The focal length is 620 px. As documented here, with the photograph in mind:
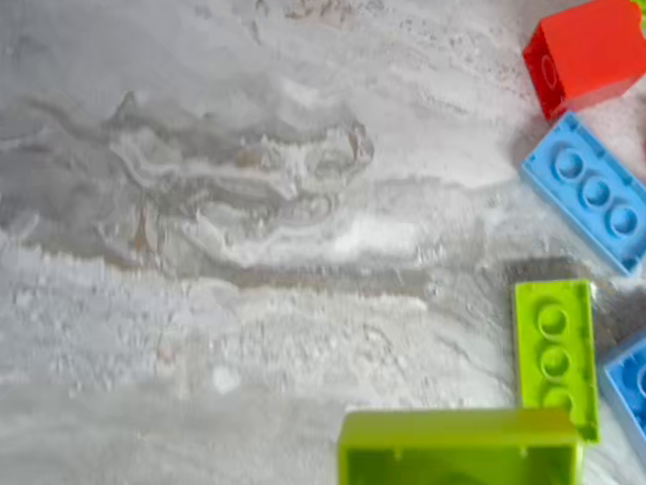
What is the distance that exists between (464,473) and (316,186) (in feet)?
0.646

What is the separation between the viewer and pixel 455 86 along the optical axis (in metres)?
0.266

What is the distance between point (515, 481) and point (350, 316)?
18.5 centimetres

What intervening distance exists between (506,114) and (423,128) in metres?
0.037

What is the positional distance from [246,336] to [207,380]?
0.073 ft

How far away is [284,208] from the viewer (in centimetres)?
26.7

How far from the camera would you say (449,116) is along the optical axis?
0.265 meters

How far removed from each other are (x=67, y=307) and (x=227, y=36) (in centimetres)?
12.1

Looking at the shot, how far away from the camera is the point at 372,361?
0.257m

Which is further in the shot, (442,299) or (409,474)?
(442,299)

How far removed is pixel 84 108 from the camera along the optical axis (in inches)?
11.00

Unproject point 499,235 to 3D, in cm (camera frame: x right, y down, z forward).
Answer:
(7.7, -0.3, 25.8)

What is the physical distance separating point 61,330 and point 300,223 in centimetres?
10.0

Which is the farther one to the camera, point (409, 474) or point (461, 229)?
point (461, 229)

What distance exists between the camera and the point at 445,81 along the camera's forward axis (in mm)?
267

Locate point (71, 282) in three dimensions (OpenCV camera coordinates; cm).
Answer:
(-9.6, 1.6, 27.2)

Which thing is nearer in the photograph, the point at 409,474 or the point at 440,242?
the point at 409,474

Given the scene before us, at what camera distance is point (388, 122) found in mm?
267

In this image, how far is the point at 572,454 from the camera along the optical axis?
0.073 metres

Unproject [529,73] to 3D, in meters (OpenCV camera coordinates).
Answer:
(0.092, -0.069, 0.262)

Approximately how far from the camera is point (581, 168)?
248 mm
